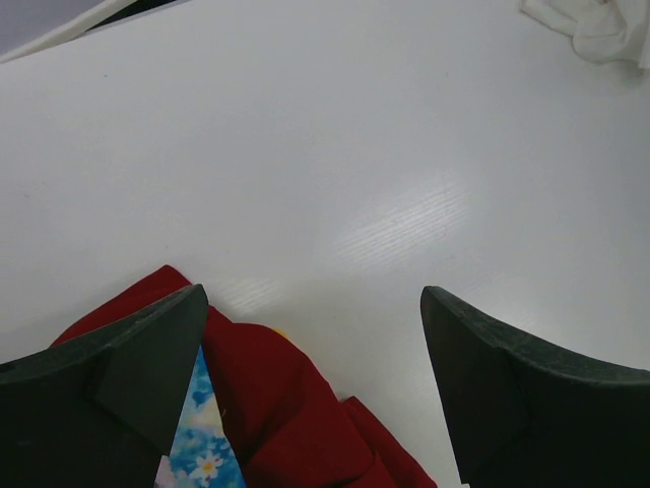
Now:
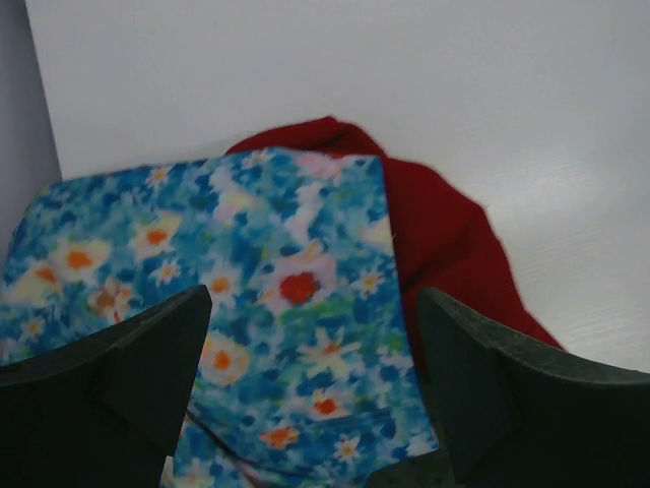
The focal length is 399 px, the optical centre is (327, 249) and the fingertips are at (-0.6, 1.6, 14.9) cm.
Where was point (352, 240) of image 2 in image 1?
[182, 429]
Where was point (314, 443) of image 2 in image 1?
out of view
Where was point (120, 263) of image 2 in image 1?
out of view
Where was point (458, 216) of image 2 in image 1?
[288, 368]
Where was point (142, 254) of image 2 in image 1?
out of view
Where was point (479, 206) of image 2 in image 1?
[306, 355]
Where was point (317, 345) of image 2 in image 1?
out of view
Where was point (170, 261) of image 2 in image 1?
out of view
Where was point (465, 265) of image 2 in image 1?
[301, 420]
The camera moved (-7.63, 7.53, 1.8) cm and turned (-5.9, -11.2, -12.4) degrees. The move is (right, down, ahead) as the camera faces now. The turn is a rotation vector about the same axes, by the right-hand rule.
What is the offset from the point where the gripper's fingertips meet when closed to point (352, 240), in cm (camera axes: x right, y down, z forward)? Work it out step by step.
In image 1: (182, 429)
Lens distortion: small
With the camera's turn undone = (182, 429) rotated by (5.9, 11.2, 12.4) degrees = (241, 350)
Shift in x = 241 - 352 = -111 px
Pixels from centre = 241 - 327 = -86 px
Depth = (focal length × move right - pixels from centre × move ahead) / shift = (399 × (-7.63) - (-86) × 1.8) / (-111) = (-3044.37 - (-154.8)) / (-111) = -2889.57 / (-111) = 26.0 cm
Right of the camera = (x - centre x) × depth / focal length = (352 - 327) × 26.0 / 399 = 1.6 cm
Down from the camera = (y - centre y) × depth / focal length = (240 - 249) × 26.0 / 399 = -0.6 cm
From the fingertips = (right, down, depth) - fingertips = (1.6, -0.6, 26.0) - (-0.6, 1.6, 14.9) = (2.2, -2.2, 11.1) cm
Between the fingers? no
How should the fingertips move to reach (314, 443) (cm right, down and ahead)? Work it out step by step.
In image 1: out of view, so can't triangulate
Estimated depth ≈ 26.3 cm
Right of the camera = (x - centre x) × depth / focal length = (314 - 327) × 26.3 / 399 = -0.9 cm
Down from the camera = (y - centre y) × depth / focal length = (443 - 249) × 26.3 / 399 = 12.8 cm
From the fingertips = (right, down, depth) - fingertips = (-0.9, 12.8, 26.3) - (-0.6, 1.6, 14.9) = (-0.3, 11.2, 11.4) cm
Between the fingers? no
